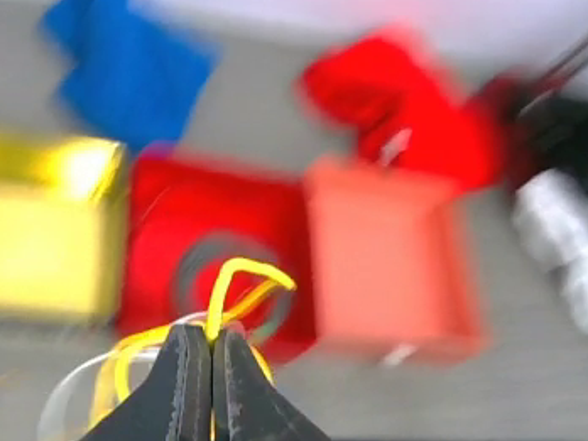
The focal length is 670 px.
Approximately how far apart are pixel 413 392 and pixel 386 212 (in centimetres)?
21.4

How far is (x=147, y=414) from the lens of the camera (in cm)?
8.7

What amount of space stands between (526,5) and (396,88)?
0.25m

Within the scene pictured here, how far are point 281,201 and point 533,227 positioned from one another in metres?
0.35

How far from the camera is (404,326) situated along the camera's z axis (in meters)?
0.73

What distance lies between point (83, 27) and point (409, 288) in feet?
1.48

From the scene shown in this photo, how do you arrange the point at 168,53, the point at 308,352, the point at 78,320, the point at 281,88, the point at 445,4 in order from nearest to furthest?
the point at 78,320 → the point at 308,352 → the point at 168,53 → the point at 281,88 → the point at 445,4

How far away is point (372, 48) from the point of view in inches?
34.71

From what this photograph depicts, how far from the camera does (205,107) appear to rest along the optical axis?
0.76 m

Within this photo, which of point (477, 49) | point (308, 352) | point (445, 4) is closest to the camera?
point (308, 352)

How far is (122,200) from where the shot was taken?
1.964 ft

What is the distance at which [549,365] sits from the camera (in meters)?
0.80

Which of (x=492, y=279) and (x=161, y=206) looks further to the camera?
(x=492, y=279)

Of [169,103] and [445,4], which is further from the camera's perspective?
[445,4]

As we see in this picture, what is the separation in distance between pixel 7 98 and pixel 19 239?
15.9cm

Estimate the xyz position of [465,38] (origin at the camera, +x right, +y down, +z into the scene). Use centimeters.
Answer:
(23.3, -24.9, 95.3)

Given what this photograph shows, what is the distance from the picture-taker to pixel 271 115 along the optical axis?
2.607 feet

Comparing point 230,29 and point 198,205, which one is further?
point 230,29

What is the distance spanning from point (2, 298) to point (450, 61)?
71.4 centimetres

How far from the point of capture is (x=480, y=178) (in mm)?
869

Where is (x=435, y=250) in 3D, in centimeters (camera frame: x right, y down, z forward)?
(16.0, 3.6, 77.9)

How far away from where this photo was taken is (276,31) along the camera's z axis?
2.836 feet

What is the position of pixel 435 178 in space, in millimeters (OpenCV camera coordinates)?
(168, -50, 824)
